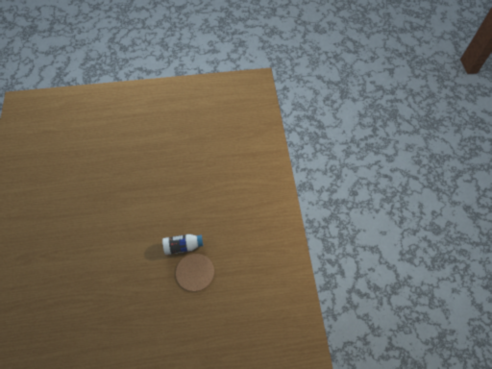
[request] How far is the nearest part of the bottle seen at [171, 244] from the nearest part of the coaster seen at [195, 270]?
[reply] 1.0 centimeters
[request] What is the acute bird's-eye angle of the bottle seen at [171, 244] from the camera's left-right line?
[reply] 10°
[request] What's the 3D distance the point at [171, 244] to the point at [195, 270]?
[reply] 9.2 centimeters
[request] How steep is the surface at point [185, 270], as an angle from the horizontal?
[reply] 0°
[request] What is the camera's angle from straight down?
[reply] 29°
